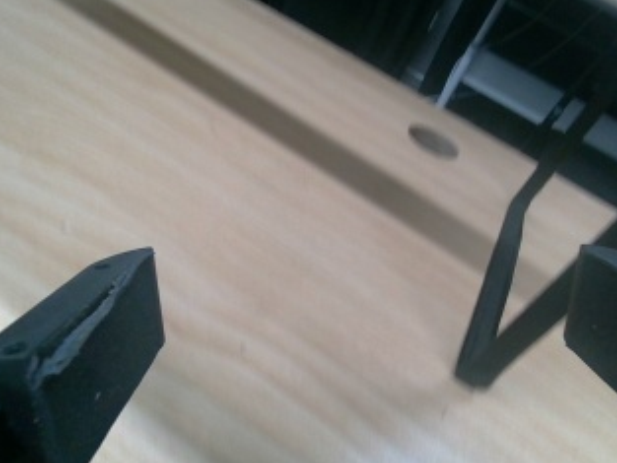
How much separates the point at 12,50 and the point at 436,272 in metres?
0.21

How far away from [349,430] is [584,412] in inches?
3.75

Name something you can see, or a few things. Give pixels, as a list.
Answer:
- stand leg (507, 268)

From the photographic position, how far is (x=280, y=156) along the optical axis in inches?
8.01

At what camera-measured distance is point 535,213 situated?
252 mm

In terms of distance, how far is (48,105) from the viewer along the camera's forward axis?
17.8 centimetres

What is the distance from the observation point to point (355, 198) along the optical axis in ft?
0.66

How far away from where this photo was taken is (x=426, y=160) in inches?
9.84

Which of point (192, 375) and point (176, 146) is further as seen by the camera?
point (176, 146)

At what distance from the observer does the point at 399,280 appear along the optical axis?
166 mm

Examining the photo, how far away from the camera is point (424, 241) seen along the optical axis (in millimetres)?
192

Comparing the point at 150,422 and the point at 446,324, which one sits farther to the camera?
the point at 446,324

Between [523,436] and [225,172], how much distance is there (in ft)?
0.48

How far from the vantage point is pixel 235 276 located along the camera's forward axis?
0.471 ft

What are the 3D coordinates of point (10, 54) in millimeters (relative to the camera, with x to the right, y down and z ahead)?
(-134, -80, 196)

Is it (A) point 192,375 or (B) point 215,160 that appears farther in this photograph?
(B) point 215,160

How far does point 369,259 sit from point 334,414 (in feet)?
0.22

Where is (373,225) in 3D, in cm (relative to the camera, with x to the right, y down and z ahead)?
(2.9, -0.3, 18.8)
